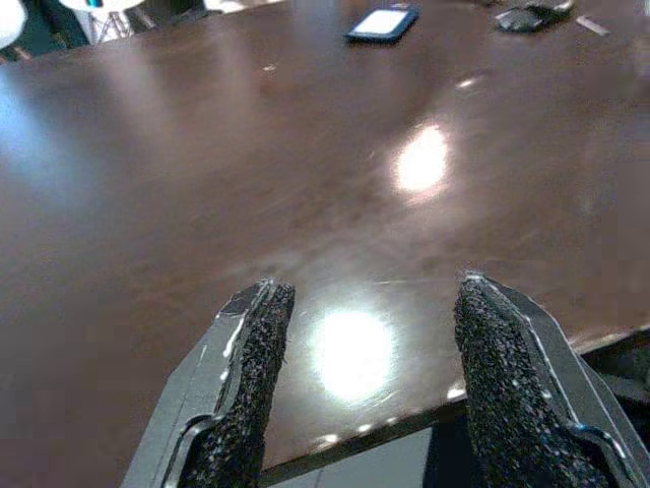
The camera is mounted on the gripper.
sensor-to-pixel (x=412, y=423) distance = 7in
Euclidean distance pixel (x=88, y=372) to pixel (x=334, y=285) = 6in
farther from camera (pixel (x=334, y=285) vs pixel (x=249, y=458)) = pixel (x=334, y=285)
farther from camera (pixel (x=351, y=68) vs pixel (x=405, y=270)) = pixel (x=351, y=68)
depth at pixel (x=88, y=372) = 9in
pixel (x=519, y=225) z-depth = 10in
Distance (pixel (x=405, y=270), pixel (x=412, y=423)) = 3in
